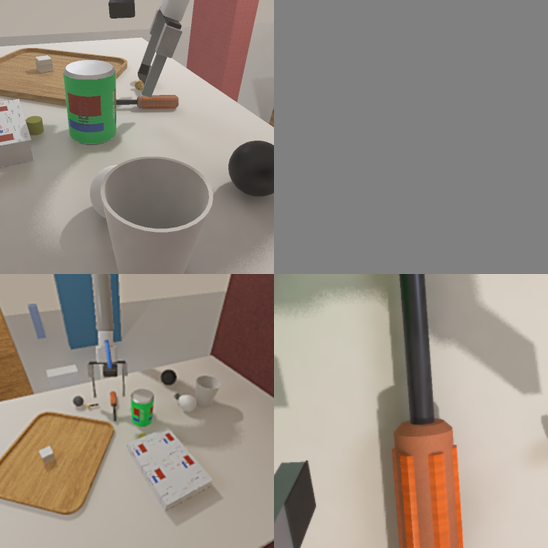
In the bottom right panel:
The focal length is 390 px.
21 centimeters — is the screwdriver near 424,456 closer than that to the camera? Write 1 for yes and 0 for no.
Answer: 1
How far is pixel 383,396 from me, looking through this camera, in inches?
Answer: 6.4 inches.
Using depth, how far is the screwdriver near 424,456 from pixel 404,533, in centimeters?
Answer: 3.2 centimeters.
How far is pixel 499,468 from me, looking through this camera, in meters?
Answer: 0.165 meters.
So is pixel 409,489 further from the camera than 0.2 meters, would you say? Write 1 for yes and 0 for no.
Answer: 0
